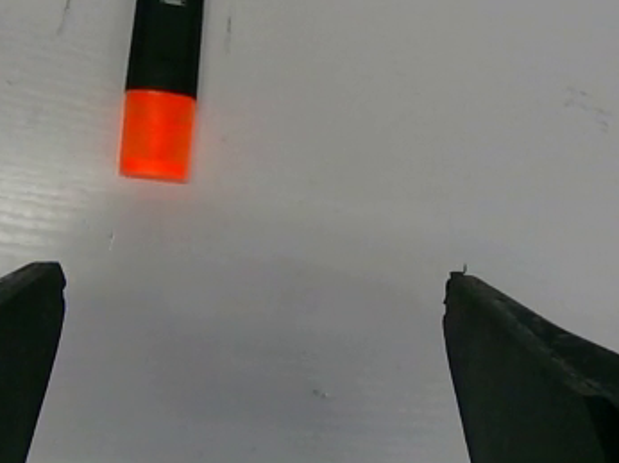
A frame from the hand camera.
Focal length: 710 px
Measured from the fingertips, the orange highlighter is 145mm away.
